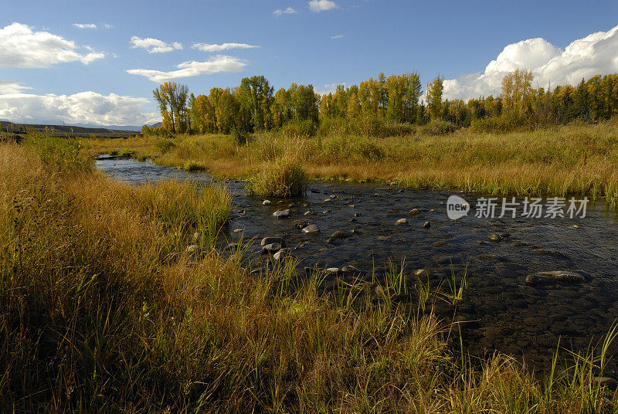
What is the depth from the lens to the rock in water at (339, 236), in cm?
534.0
